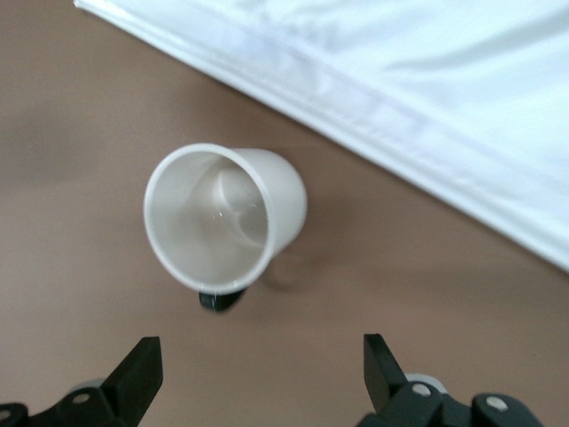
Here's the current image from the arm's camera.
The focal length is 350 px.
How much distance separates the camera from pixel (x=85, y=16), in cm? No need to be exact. Around 34cm
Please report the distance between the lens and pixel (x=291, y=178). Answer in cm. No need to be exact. Around 28cm
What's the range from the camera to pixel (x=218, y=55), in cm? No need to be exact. Around 29cm
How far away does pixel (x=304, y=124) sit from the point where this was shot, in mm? Around 288mm
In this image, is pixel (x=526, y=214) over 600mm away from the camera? No
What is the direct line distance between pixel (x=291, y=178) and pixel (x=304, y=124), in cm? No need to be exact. Around 5cm
